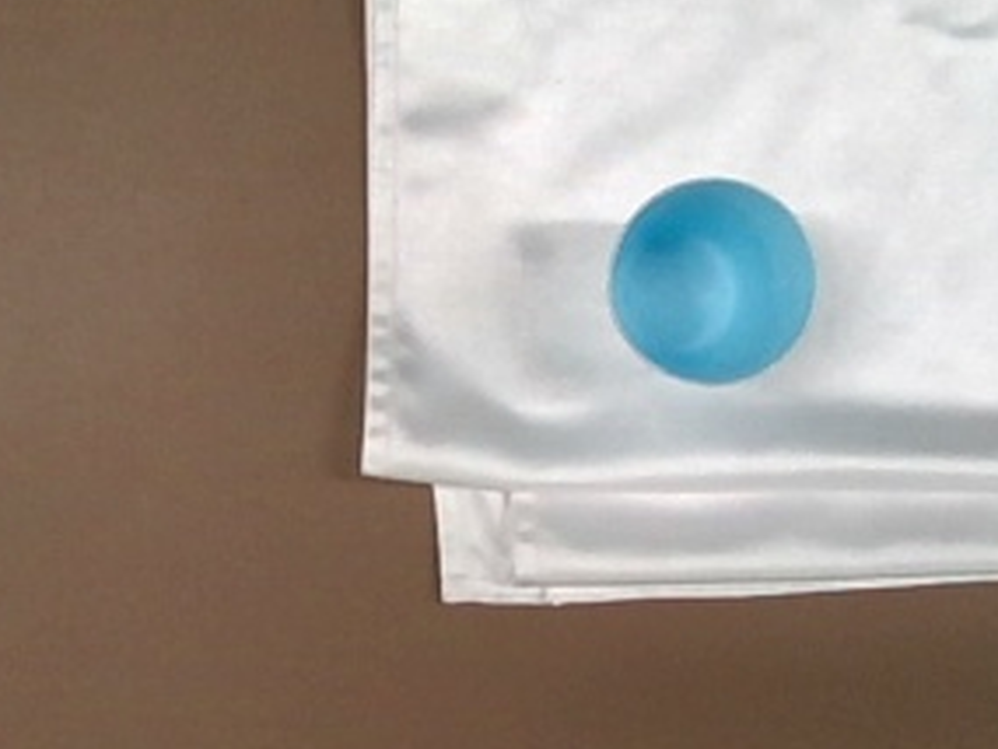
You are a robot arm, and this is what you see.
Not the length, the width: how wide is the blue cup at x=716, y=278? approximately 2.9 inches
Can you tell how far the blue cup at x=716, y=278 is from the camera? approximately 19.0 inches
